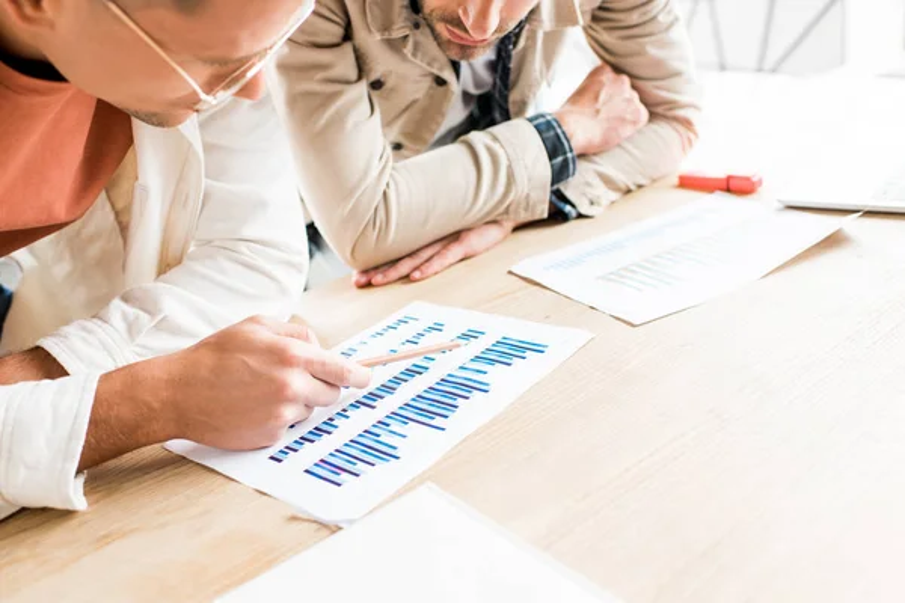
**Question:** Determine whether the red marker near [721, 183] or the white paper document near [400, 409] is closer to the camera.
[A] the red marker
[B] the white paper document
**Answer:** [B]

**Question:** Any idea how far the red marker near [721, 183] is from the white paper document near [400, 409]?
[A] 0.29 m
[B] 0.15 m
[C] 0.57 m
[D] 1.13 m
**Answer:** [C]

